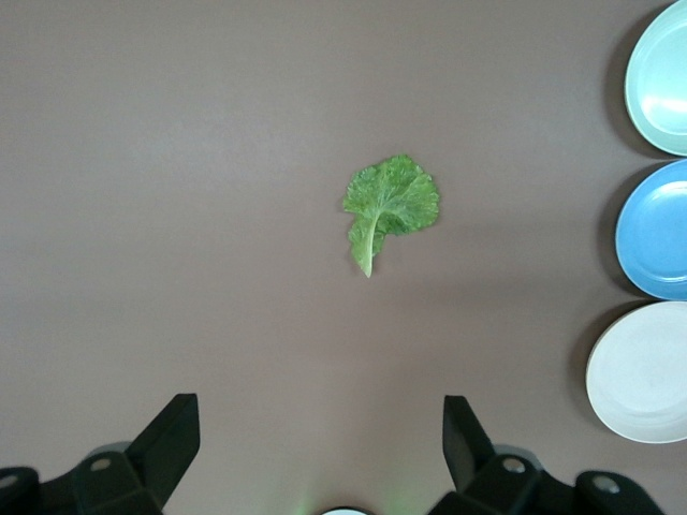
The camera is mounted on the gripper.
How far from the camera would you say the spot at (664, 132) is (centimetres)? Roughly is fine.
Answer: 55 cm
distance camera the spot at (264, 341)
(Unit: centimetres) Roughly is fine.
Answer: 64 cm
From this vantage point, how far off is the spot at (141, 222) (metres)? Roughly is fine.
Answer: 0.61 m
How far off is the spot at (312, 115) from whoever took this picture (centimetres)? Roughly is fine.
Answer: 57 cm
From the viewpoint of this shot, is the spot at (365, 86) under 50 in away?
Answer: yep
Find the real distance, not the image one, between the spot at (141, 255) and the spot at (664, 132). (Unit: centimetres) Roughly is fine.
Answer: 75 cm
